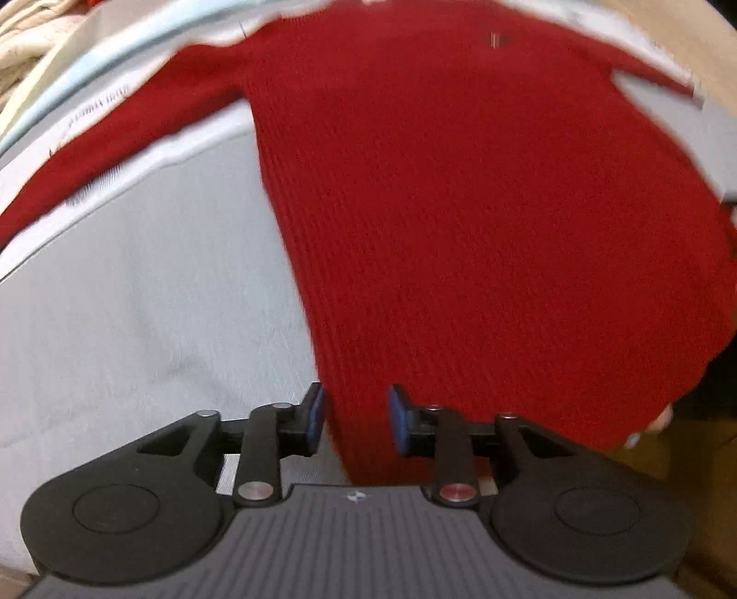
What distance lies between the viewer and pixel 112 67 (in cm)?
37.9

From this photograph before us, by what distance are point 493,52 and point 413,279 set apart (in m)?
0.348

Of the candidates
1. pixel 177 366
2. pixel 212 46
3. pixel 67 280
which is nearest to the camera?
pixel 177 366

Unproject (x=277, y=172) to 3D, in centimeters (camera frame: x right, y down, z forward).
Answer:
(-6.3, -10.5, 24.7)

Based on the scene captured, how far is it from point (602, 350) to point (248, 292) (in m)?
0.237

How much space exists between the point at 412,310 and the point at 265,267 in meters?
0.102

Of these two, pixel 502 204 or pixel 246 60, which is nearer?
pixel 502 204

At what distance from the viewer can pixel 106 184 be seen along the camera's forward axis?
264mm

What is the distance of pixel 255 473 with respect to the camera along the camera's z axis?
0.066 metres

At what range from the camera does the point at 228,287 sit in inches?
8.59

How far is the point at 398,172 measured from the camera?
22.6cm

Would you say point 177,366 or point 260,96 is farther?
point 260,96

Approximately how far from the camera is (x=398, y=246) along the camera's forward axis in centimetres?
20.3

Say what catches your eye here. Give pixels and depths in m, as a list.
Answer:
- red ribbed sweater (460,207): 0.212 m
- grey cloth (137,322): 0.212 m

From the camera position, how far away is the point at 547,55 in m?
0.318

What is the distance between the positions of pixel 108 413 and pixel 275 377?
134 mm

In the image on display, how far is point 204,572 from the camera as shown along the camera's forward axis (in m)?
0.037

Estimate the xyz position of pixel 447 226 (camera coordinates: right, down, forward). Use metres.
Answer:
(0.056, -0.050, 0.206)
